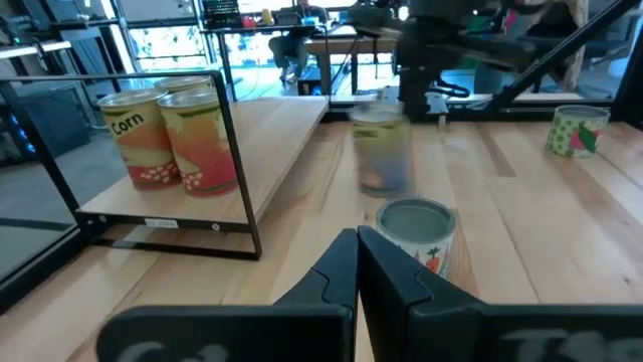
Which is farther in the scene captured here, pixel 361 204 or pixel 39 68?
pixel 39 68

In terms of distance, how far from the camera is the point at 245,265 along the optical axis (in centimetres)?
31.7

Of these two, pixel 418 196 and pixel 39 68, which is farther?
pixel 39 68

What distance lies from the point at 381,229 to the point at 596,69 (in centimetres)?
410.4

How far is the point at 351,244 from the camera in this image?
90 mm

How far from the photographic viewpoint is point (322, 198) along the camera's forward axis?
0.41 m

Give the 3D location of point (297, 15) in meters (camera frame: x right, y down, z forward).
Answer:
(-0.275, -1.726, 3.323)

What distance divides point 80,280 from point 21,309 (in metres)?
0.04

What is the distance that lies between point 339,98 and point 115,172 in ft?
7.25

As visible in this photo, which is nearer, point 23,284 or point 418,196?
point 23,284

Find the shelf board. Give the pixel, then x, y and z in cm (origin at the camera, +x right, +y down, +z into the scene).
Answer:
(281,151), at (-5.8, -4.4, 44.1)

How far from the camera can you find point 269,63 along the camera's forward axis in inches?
140.54

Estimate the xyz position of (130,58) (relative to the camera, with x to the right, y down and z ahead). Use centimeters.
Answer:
(-217.2, -139.6, 359.9)

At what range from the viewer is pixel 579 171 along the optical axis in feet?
1.40

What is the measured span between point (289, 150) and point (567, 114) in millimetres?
397

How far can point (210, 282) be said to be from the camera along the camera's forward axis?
301 mm

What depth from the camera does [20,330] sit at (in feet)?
0.87

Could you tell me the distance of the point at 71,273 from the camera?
32.0cm
